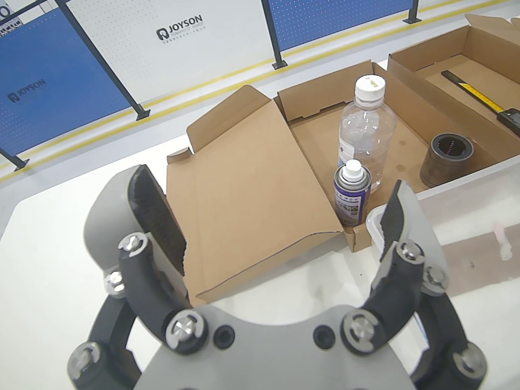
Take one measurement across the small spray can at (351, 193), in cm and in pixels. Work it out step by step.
True size ≈ 4.0 cm
Edge pixels: (335, 193), (369, 193)
Size in pixels = 369 - 335 = 34 px
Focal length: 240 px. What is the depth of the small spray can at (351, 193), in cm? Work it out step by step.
Depth = focal length * true size / size in pixels = 240 * 4.0 / 34 = 28.2 cm
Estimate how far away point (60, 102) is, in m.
2.144
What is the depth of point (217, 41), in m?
2.146
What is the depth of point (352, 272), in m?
0.307
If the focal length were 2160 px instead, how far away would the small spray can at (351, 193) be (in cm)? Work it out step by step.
Depth = focal length * true size / size in pixels = 2160 * 4.0 / 34 = 254.1 cm
